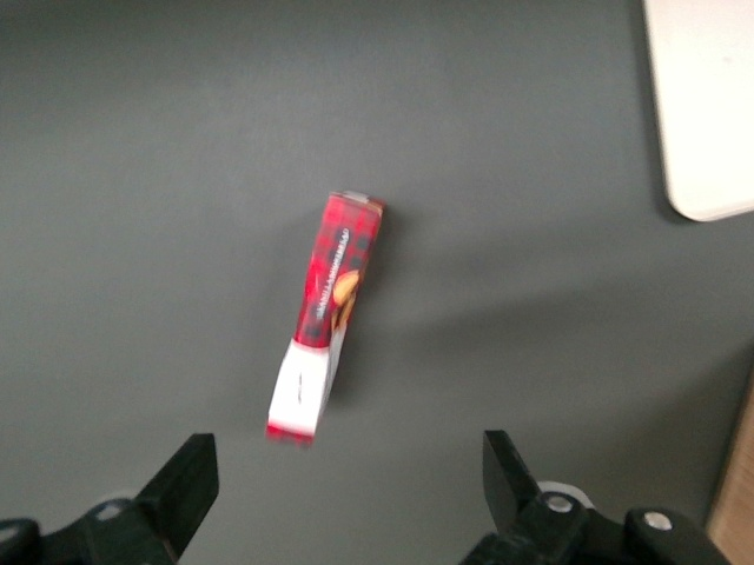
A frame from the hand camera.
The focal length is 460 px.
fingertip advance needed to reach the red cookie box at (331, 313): 18.2 cm
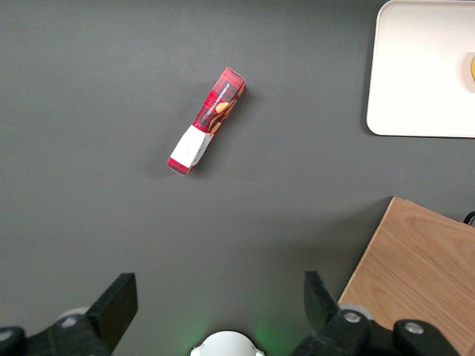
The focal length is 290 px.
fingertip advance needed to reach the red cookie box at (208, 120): 36.1 cm
